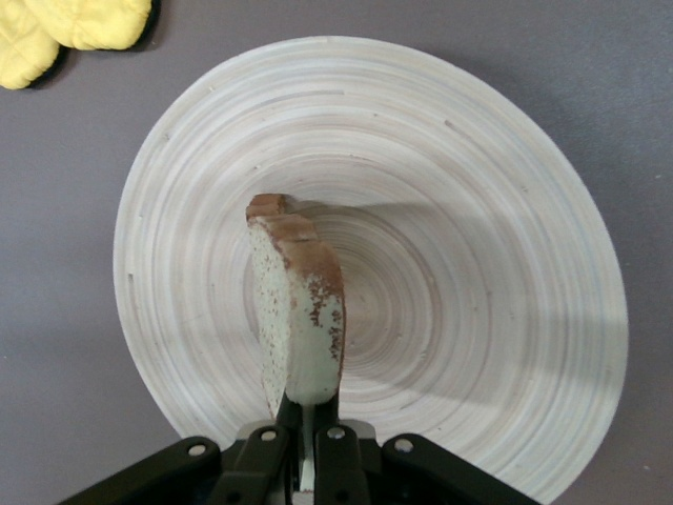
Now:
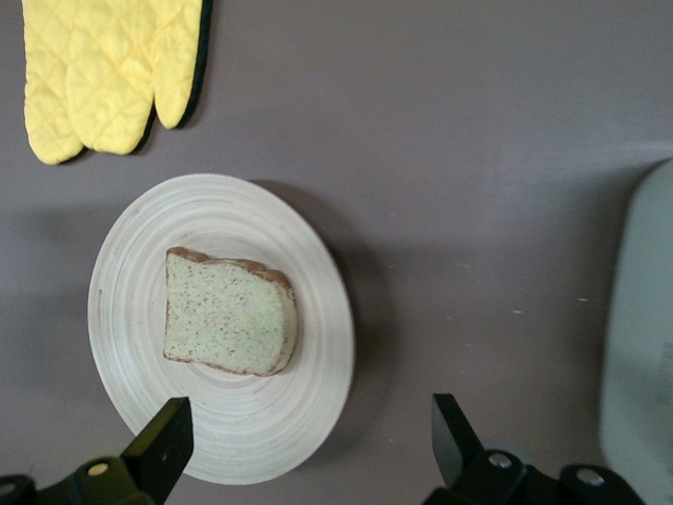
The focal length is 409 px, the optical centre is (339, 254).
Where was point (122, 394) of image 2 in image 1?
[191, 420]
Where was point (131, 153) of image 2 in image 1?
[138, 43]
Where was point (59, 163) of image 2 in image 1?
[29, 85]
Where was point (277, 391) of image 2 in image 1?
[443, 407]
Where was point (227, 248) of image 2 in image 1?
[332, 182]
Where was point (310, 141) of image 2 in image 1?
out of view
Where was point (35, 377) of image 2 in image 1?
[68, 391]
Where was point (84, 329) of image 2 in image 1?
[119, 328]
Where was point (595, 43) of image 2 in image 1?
out of view
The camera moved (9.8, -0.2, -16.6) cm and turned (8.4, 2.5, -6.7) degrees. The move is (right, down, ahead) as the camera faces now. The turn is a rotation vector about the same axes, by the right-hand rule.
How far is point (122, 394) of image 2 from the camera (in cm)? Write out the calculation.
Same point in image 1: (191, 420)
Lens distortion: small
With the camera's turn undone = (191, 420) rotated by (-8.4, -2.5, 6.7) degrees = (135, 477)
Shift in y = 477 - 394 = 83 px
Pixels from centre = 477 - 254 = 223 px
Depth = (focal length * move down - pixels from centre * move ahead) / shift = (409 * (-0.2) - 223 * (-16.6)) / 83 = (-81.8 - (-3701.8)) / 83 = 3620 / 83 = 43.6 cm
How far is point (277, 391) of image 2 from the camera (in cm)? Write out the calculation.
Same point in image 1: (443, 407)
Lens distortion: small
With the camera's turn undone = (443, 407) rotated by (-8.4, -2.5, 6.7) degrees = (408, 489)
Shift in x = 408 - 277 = 131 px
Pixels from centre = 408 - 339 = 69 px
Depth = (focal length * move right - pixels from centre * move ahead) / shift = (409 * 9.8 - 69 * (-16.6)) / 131 = (4008.2 - (-1145.4)) / 131 = 5153.6 / 131 = 39.3 cm
